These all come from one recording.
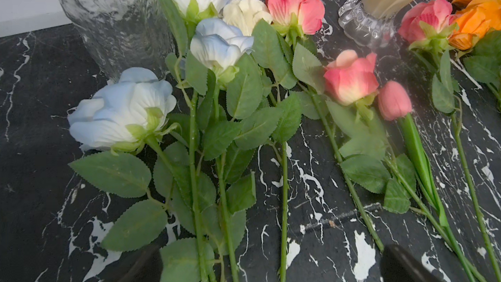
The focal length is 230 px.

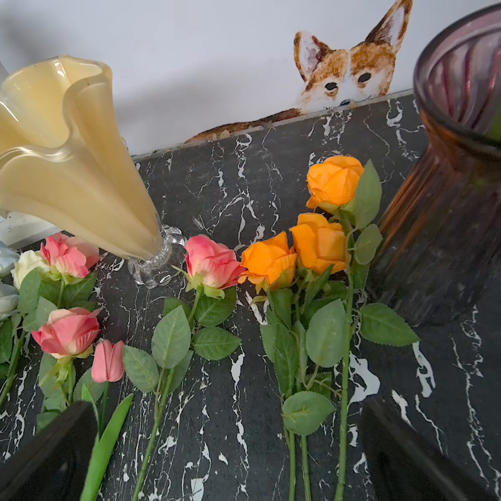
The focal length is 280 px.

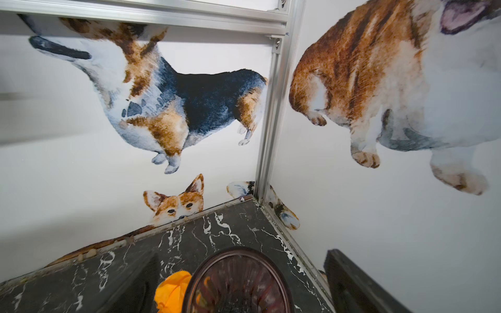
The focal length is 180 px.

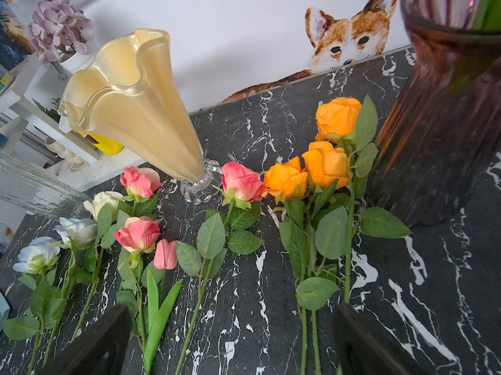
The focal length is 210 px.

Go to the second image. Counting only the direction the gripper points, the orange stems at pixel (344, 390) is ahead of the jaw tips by 11.2 cm.
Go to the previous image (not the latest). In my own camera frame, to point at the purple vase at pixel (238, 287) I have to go down.
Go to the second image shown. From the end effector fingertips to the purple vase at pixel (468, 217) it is 16.7 cm.
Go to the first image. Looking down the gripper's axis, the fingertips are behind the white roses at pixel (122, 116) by 11.4 cm.
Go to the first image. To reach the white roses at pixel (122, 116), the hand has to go left.
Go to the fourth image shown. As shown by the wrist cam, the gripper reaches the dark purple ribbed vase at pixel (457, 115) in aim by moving up.
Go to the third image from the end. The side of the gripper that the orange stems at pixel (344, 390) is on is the right.
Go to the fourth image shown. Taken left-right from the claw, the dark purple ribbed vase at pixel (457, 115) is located 15.2 cm to the right.
